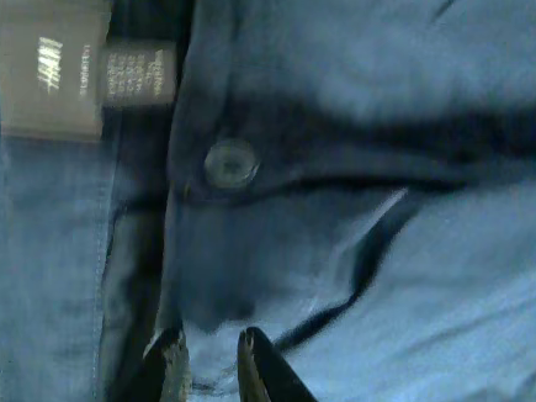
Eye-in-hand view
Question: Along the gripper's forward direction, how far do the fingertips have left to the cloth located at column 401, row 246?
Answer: Roughly 2.6 inches ahead of the tips.

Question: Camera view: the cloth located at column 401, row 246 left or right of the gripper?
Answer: It's right for the cloth located at column 401, row 246.

